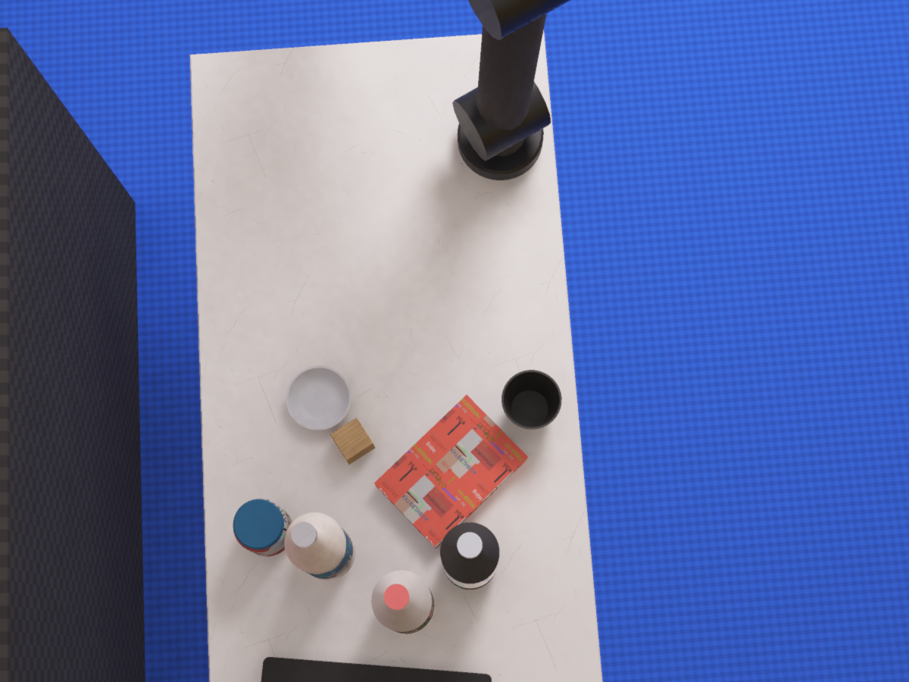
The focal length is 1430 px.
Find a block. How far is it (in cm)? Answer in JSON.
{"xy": [352, 441], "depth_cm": 199.7}
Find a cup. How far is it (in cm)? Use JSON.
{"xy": [531, 399], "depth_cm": 204.7}
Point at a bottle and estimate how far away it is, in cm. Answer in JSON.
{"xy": [470, 555], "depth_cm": 170.5}
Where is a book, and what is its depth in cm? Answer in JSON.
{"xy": [451, 470], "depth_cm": 200.5}
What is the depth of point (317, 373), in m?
2.053
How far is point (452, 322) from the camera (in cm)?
207.8
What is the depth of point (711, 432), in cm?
273.6
